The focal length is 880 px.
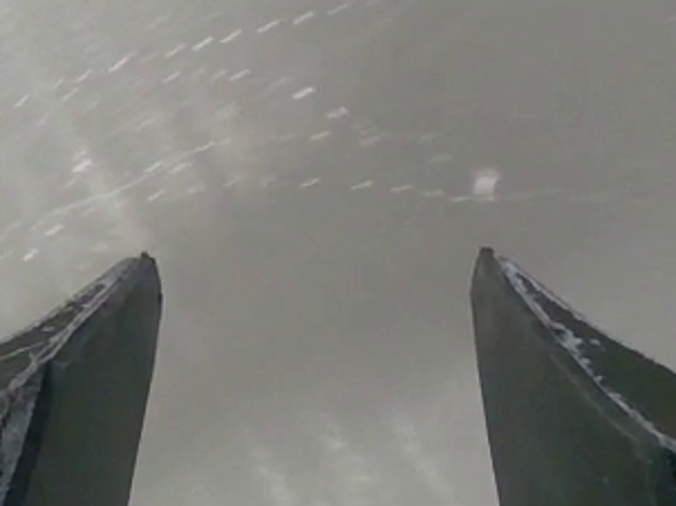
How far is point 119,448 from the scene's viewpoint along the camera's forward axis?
0.406 ft

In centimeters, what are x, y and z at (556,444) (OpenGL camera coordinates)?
(2.4, -2.1, -10.0)

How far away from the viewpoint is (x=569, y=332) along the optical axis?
4.35 inches

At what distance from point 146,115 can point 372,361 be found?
13.5 cm

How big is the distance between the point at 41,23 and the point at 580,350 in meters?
0.314

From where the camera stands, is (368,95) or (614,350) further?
(368,95)

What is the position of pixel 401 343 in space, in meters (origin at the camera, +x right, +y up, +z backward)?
(0.025, -0.035, -0.355)

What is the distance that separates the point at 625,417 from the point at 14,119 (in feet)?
1.067

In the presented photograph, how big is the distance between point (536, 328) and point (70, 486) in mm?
58

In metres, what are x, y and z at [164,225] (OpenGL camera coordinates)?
(-0.070, 0.012, -0.357)

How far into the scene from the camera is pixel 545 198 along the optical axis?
35.2 centimetres

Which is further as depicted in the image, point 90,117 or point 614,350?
point 90,117

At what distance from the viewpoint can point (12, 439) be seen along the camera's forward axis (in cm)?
8.1

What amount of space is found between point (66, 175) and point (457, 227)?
16.1 cm

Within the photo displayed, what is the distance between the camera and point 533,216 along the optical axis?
352 mm

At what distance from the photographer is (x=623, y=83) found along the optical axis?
13.77 inches

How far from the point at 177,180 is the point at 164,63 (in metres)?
0.048

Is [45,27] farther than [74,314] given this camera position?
Yes

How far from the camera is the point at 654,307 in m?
0.352

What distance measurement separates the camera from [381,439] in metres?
0.357

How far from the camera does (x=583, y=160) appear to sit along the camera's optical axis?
1.152ft
